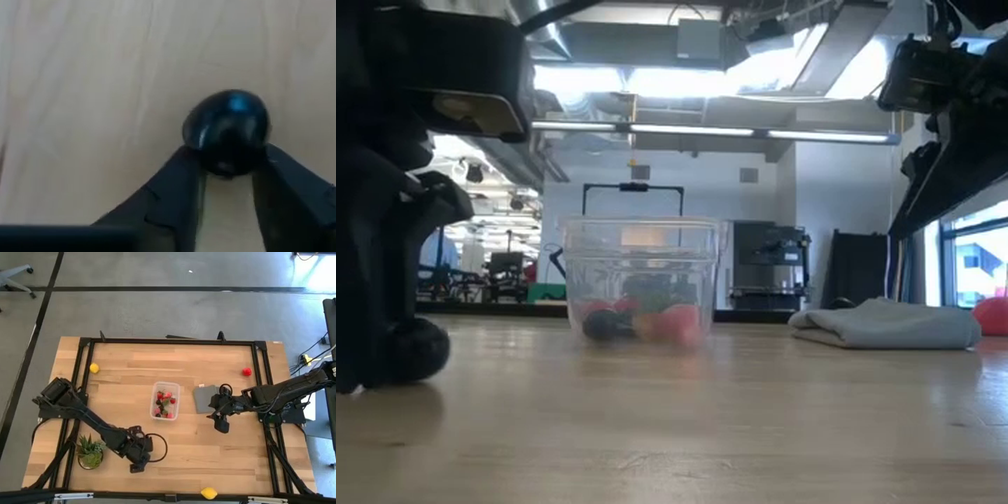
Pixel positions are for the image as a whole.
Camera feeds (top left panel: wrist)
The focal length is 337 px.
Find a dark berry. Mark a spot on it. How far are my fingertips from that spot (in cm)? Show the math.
Where the fingertips would meet: pixel (216, 157), depth ~ 11.0 cm
Dark berry: pixel (226, 130), depth ~ 9.2 cm
Forward = object depth - fingertip depth = 9.2 - 11.0 = -1.8 cm
Right of the fingertips ~ 0.1 cm
Down from the fingertips ~ -1.1 cm
Total distance = sqrt(forward**2 + right**2 + down**2) = sqrt((-1.8)**2 + 0.1**2 + (-1.1)**2) = 2.1 cm
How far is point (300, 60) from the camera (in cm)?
10.6
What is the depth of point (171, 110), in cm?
10.5
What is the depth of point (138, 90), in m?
0.104
